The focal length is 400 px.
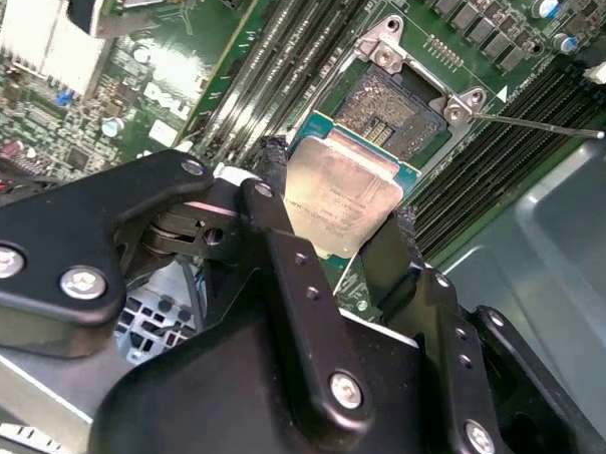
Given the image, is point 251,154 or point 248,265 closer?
point 248,265

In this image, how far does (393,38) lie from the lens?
186 millimetres

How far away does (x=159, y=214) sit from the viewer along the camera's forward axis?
0.095 meters

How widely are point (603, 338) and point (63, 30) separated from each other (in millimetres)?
270

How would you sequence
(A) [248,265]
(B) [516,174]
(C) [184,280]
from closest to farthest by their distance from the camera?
(A) [248,265]
(B) [516,174]
(C) [184,280]

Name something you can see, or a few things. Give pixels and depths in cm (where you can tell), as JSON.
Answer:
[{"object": "socket", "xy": [399, 105], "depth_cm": 20.2}, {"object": "thin metal rod", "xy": [544, 125]}, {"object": "chip", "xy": [343, 191], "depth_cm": 14.2}]

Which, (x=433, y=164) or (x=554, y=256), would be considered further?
(x=433, y=164)

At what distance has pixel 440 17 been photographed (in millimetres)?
181

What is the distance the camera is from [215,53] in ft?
0.645

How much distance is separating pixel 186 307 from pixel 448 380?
0.269 metres

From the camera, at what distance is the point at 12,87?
211 millimetres

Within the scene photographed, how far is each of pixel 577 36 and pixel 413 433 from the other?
0.653ft

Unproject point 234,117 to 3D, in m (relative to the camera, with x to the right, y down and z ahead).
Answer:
(-0.036, -0.058, 0.210)

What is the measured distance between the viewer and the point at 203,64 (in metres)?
0.200

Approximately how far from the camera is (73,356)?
6.0 cm

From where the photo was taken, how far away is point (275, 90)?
0.661 feet

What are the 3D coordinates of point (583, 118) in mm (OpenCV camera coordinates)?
(141, -55, 198)

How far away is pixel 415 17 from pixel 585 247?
5.17 inches
